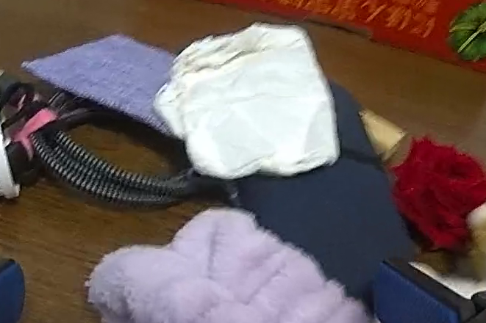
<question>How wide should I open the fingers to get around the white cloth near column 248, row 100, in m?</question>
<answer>0.077 metres.</answer>
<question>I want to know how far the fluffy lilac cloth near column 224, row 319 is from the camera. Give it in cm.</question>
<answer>12.9 centimetres.</answer>
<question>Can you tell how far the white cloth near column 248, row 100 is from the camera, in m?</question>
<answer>0.240 metres.</answer>
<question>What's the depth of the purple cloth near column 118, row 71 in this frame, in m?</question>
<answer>0.281 metres.</answer>
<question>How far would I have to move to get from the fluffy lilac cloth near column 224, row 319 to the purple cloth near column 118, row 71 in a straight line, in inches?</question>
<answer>7.0 inches.</answer>
